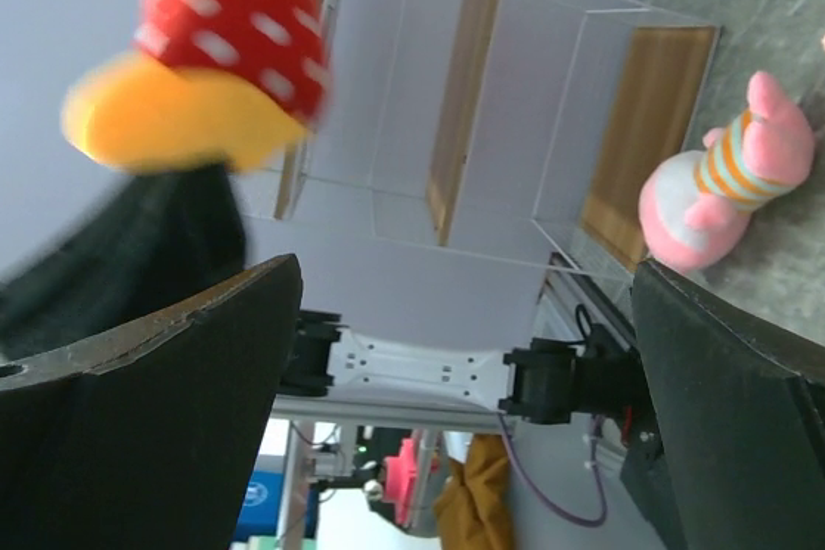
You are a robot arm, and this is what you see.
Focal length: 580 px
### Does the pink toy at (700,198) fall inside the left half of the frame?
No

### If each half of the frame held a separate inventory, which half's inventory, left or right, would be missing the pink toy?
Left

